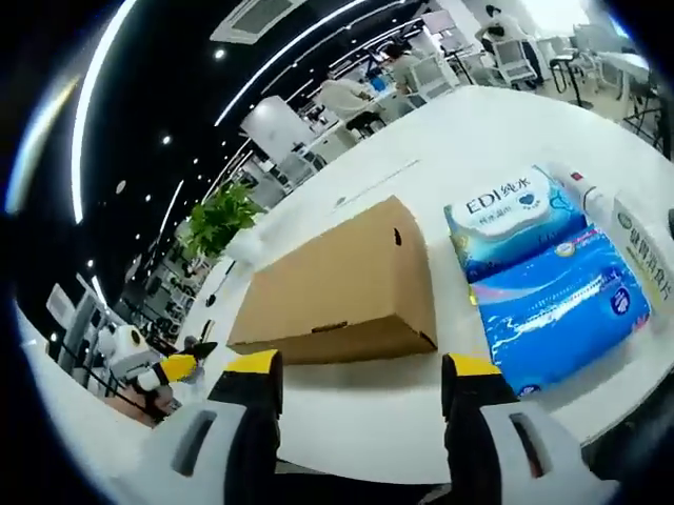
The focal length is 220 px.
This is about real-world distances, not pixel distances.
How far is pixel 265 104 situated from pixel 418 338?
579.5 cm

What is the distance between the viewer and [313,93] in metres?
4.302

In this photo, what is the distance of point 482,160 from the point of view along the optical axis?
32.9 cm

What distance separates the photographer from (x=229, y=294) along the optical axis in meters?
0.785

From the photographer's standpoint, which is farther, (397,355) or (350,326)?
(397,355)

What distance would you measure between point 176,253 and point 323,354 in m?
6.439

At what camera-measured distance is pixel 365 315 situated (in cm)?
16.0

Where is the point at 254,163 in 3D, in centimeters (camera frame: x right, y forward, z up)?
(-253.3, 487.2, 236.9)

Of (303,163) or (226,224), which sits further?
(303,163)

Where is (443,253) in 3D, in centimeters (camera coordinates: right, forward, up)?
(11.5, 27.1, 0.5)

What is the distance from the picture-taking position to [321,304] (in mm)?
203

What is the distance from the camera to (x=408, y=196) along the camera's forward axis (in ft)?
1.349

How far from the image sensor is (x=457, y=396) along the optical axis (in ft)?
0.204

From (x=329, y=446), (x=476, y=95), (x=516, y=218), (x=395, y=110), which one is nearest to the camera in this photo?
(x=516, y=218)

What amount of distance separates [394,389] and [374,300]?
110 mm

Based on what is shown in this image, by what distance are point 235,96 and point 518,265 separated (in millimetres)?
4692

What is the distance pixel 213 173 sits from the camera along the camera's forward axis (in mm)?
4682
